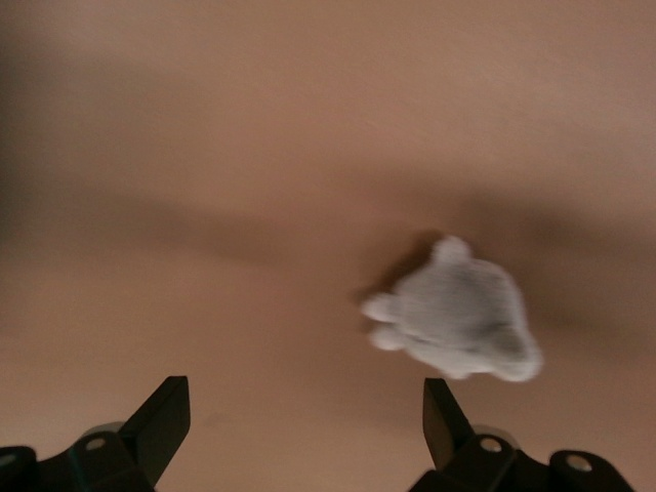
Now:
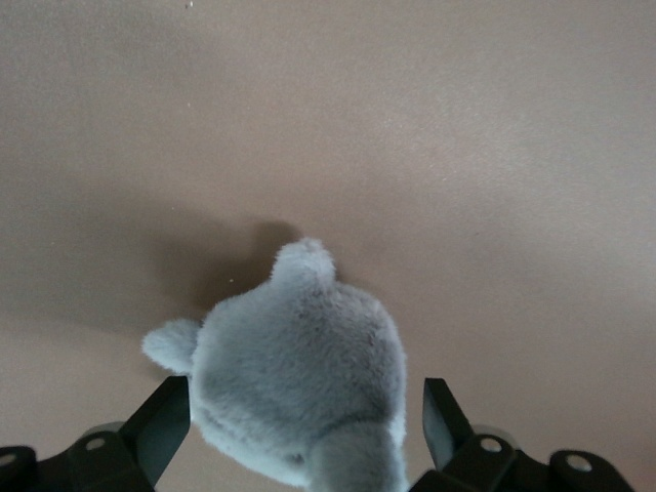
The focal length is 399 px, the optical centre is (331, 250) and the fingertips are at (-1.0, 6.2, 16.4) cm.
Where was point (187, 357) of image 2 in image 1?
[390, 312]
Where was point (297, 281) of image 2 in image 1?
[448, 260]
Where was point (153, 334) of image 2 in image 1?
[366, 302]
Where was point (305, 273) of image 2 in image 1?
[452, 255]
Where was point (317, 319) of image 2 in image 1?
[464, 279]
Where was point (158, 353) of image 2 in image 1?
[373, 311]
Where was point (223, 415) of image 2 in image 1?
[424, 335]
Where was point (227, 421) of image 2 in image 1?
[427, 337]
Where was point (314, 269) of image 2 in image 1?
[457, 252]
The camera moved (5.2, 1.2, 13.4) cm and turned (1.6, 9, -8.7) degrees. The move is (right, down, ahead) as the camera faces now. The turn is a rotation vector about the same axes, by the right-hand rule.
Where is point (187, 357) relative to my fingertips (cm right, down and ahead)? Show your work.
Same point in image 1: (390, 312)
Lens distortion: small
Corrected for the turn = (390, 312) rotated by (-1.6, -9, 8.7) degrees = (316, 326)
Shift in x = 316 - 187 = 129 px
Pixels from centre = 316 - 331 = -15 px
Depth = (focal length * move right - pixels from centre * move ahead) / shift = (399 * 5.2 - (-15) * 13.4) / 129 = (2074.8 - (-201)) / 129 = 2275.8 / 129 = 17.6 cm
Right of the camera = (x - centre x) * depth / focal length = (187 - 331) * 17.6 / 399 = -6.4 cm
Down from the camera = (y - centre y) * depth / focal length = (357 - 250) * 17.6 / 399 = 4.7 cm
Offset = (right, down, depth) - fingertips = (-6.4, 4.7, 17.6) - (-1.0, 6.2, 16.4) = (-5.4, -1.5, 1.2) cm
Between the fingers? no
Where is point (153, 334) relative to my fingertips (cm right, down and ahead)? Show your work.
Same point in image 1: (366, 302)
Lens distortion: small
Corrected for the turn = (366, 302) rotated by (-1.6, -9, 8.7) degrees = (294, 313)
Shift in x = 294 - 153 = 141 px
Pixels from centre = 294 - 331 = -37 px
Depth = (focal length * move right - pixels from centre * move ahead) / shift = (399 * 5.2 - (-37) * 13.4) / 141 = (2074.8 - (-495.8)) / 141 = 2570.6 / 141 = 18.2 cm
Right of the camera = (x - centre x) * depth / focal length = (153 - 331) * 18.2 / 399 = -8.1 cm
Down from the camera = (y - centre y) * depth / focal length = (334 - 250) * 18.2 / 399 = 3.8 cm
Offset = (right, down, depth) - fingertips = (-8.1, 3.8, 18.2) - (-1.0, 6.2, 16.4) = (-7.1, -2.4, 1.8) cm
Between the fingers? no
